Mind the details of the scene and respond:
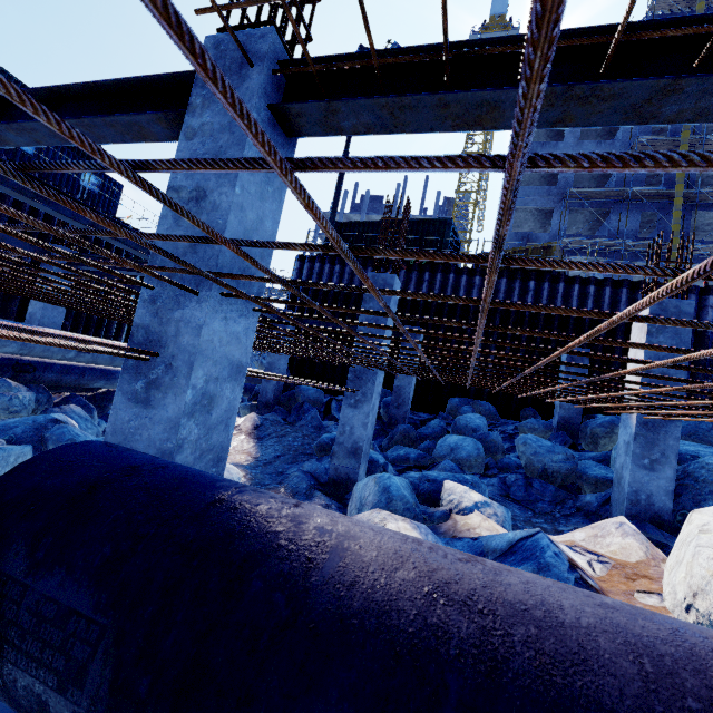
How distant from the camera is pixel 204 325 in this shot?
2.40 meters

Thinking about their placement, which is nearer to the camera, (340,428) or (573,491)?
(340,428)

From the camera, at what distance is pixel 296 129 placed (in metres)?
2.84

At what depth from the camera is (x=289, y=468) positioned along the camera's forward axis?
8.40m

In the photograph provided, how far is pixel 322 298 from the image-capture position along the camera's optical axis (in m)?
16.0

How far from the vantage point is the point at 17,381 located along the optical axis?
7.96 metres

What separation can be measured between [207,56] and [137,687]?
1109mm

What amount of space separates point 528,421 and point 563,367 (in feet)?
6.57

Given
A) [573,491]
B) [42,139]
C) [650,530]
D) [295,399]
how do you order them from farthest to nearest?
[295,399]
[573,491]
[650,530]
[42,139]

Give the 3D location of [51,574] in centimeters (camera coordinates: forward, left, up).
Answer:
(83, 71, -51)

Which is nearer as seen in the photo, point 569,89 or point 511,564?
point 569,89

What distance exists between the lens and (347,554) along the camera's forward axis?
2.73 feet

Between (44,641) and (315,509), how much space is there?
637 mm

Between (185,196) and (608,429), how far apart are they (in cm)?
1069

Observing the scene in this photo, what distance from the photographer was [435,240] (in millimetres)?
16016

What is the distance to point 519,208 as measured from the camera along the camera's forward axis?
3081cm

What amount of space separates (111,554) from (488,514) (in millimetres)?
4991

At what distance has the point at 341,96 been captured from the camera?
105 inches

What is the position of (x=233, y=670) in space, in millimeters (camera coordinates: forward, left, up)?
(669, 231, -589)

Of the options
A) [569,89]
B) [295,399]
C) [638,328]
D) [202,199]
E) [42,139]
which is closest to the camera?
[569,89]

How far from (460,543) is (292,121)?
14.0 ft

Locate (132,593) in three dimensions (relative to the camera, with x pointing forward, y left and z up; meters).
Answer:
(0.78, 0.49, -0.52)

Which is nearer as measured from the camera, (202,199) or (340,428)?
(202,199)
